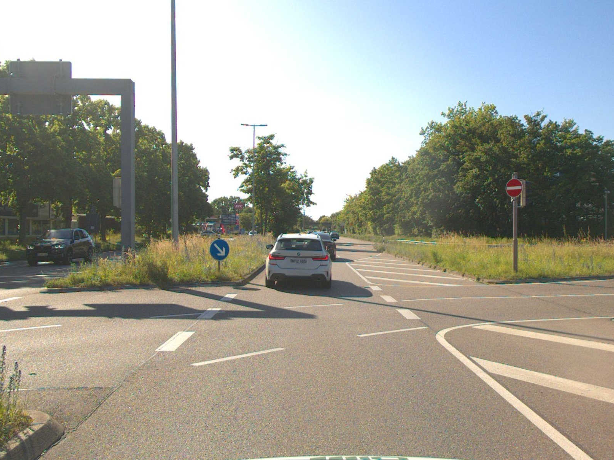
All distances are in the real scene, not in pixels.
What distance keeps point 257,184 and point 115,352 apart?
54186 mm

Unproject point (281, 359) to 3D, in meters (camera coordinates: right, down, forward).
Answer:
(-0.30, 1.47, 7.42)

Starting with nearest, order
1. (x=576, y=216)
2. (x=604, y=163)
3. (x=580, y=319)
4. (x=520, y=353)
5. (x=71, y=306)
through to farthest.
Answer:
(x=520, y=353), (x=580, y=319), (x=71, y=306), (x=604, y=163), (x=576, y=216)

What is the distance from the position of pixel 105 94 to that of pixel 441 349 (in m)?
14.9

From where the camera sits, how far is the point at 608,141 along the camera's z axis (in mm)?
57294

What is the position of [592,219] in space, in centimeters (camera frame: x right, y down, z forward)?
(3032, -107, 6493)

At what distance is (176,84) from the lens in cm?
2277

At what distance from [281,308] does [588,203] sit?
55267 millimetres

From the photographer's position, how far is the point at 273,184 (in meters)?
61.2

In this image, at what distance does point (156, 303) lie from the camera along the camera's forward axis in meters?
13.1

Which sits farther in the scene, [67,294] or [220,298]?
[67,294]

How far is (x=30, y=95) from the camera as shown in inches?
764

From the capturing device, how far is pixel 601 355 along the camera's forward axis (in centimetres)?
774

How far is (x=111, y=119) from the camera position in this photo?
229 ft

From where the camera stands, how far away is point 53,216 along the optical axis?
77400mm

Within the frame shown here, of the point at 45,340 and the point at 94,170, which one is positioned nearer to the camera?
the point at 45,340

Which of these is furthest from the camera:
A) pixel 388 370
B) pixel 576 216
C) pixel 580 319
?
pixel 576 216

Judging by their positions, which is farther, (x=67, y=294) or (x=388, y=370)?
(x=67, y=294)

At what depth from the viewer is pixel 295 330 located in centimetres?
958

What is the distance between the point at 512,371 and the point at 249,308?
249 inches

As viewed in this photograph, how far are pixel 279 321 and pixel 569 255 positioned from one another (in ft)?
60.6

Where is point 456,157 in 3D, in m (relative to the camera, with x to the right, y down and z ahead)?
(16.36, -7.59, 67.29)

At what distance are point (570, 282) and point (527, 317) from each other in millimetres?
8338
